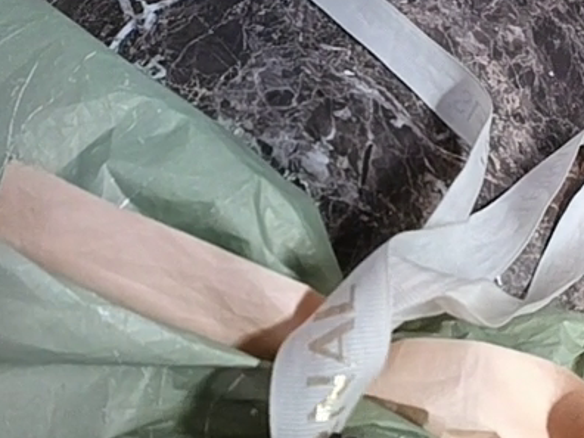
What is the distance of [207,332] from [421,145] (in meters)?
0.127

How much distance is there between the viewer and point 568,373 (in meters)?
0.113

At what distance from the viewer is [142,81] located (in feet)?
0.375

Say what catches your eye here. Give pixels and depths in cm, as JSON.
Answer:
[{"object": "cream ribbon", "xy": [334, 345], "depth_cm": 9.0}]

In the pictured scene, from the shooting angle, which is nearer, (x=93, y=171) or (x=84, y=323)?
(x=84, y=323)

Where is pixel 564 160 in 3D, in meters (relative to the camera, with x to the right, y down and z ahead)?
(0.119, -0.025, 0.198)

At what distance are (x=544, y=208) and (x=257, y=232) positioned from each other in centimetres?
13.5

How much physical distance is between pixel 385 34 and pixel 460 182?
0.238 feet

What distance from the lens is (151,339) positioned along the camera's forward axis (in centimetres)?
8.7

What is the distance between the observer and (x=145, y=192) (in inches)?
4.17

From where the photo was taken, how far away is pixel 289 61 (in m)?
0.190

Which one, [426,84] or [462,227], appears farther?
[426,84]

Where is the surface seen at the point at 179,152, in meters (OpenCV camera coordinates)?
(-0.025, -0.015, 0.109)

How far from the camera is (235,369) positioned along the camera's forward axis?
0.319 feet

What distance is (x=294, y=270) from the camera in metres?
0.115

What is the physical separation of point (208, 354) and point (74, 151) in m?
0.053

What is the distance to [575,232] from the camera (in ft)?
0.633

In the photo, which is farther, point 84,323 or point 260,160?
point 260,160
